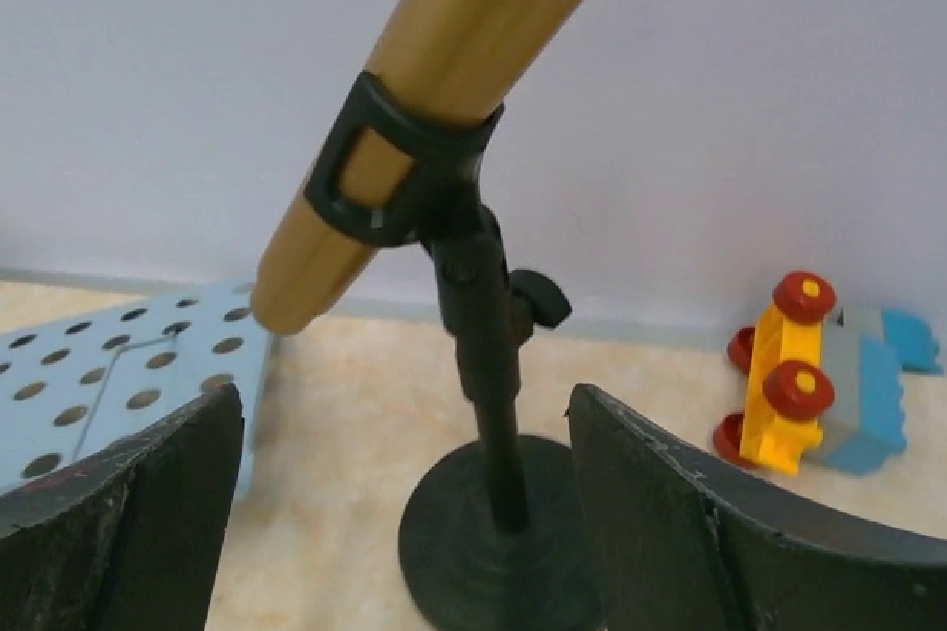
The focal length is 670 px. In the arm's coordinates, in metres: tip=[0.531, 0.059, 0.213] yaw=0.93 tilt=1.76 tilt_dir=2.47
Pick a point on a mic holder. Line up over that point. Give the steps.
Mic holder: pixel (494, 549)
Where the gripper would land: below the picture
Offset right in the picture ≈ 0.009 m
Offset up in the picture ≈ 0.063 m
Picture right, in the arm's axes = (cos(yaw), sin(yaw)) = (cos(0.93), sin(0.93)) = (0.598, 0.802)
Picture up, in the arm's axes = (-sin(yaw), cos(yaw)) = (-0.802, 0.598)
Move = offset right × picture right + offset up × picture up = 0.009 × (0.598, 0.802) + 0.063 × (-0.802, 0.598) = (-0.045, 0.045) m
Goal = tip + move = (0.531, 0.059) + (-0.045, 0.045) = (0.486, 0.104) m
Length of the move = √((-0.045)² + 0.045²) = 0.064 m
Lined up before the move (within 0.02 m)? 0.064 ≥ 0.02, so no
